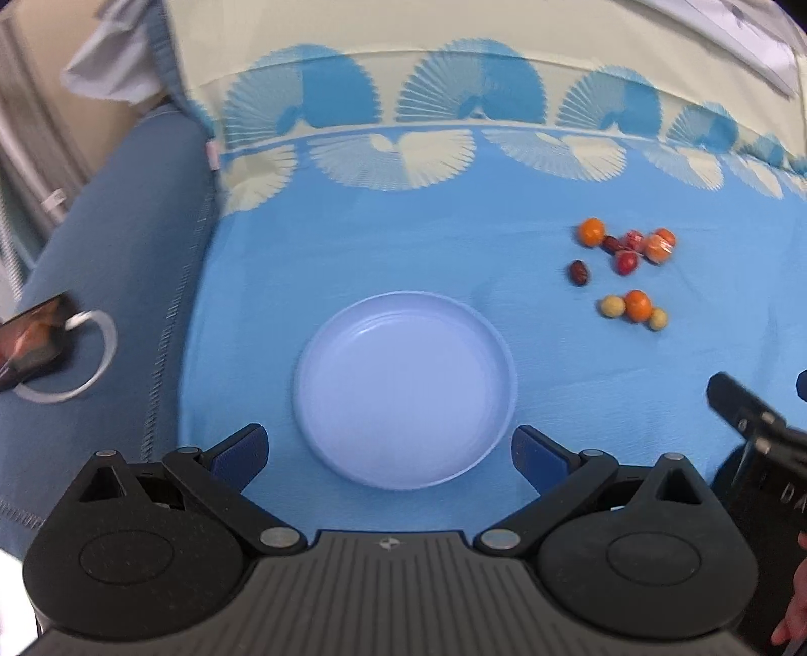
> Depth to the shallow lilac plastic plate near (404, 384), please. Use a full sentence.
The estimated depth of the shallow lilac plastic plate near (404, 384) from the camera is 35.8 centimeters.
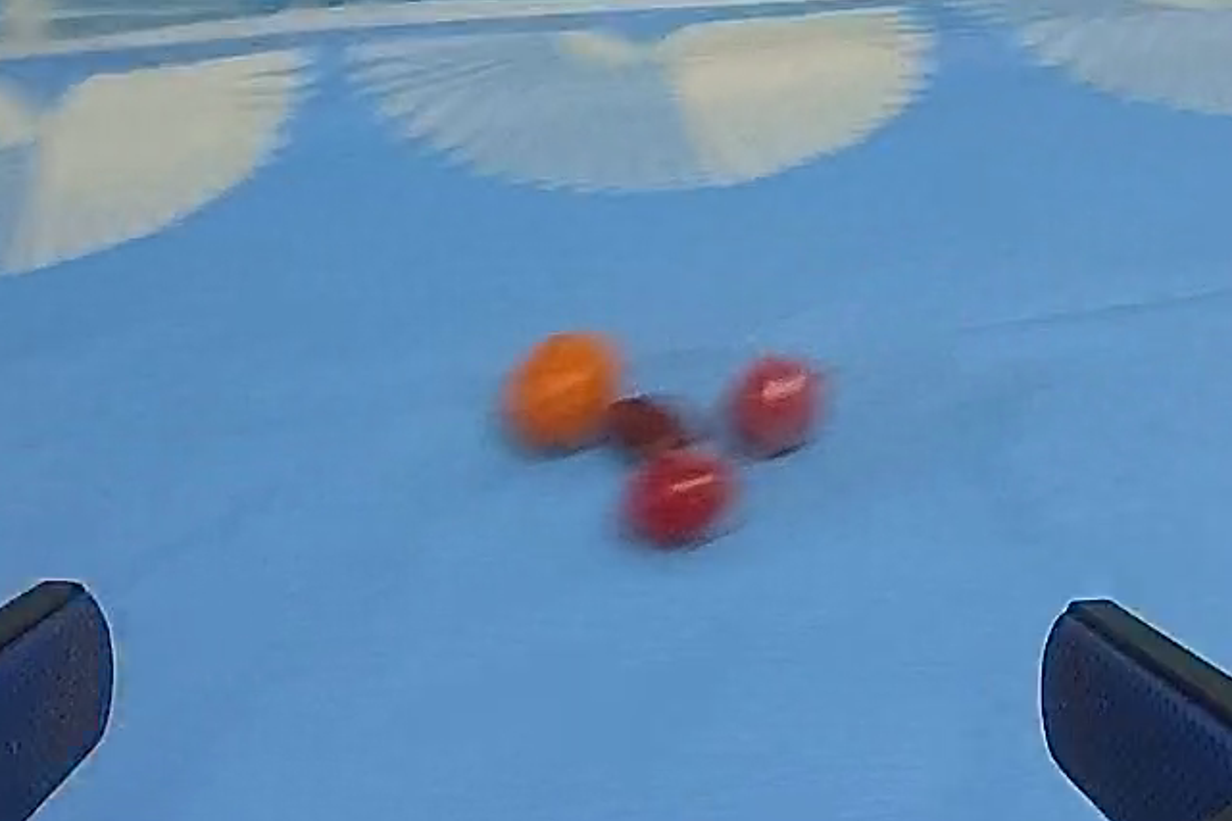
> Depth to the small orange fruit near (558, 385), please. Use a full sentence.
The estimated depth of the small orange fruit near (558, 385) from the camera is 47.2 centimeters.
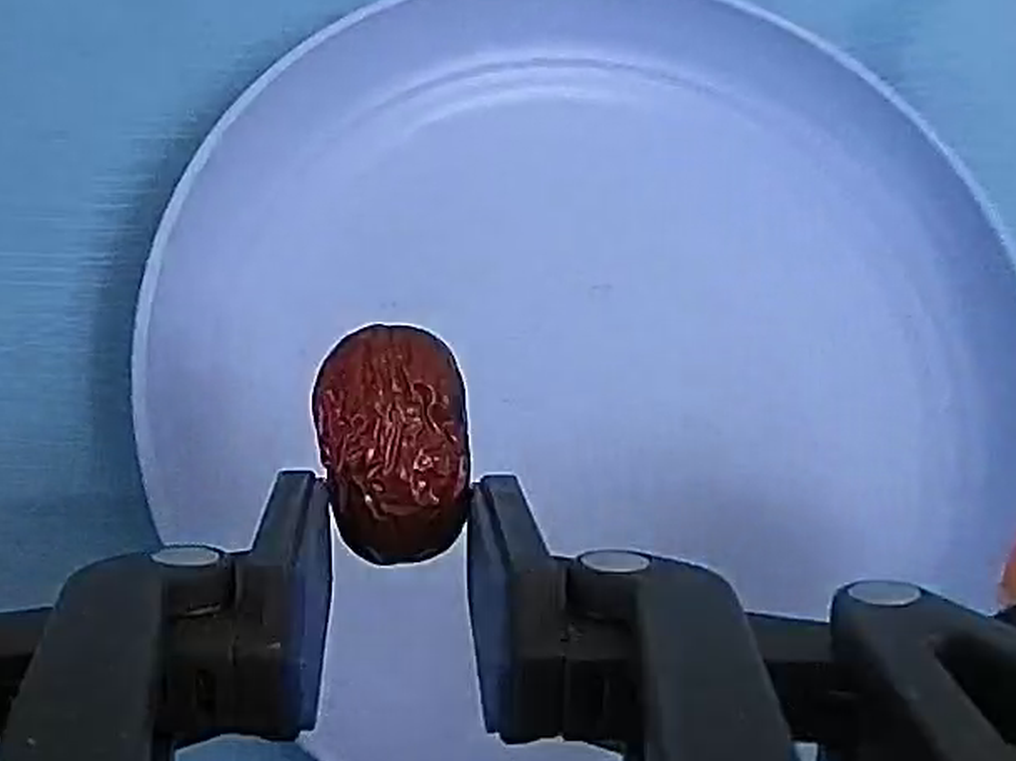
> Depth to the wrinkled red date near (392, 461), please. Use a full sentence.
The estimated depth of the wrinkled red date near (392, 461) from the camera is 15.0 centimeters.
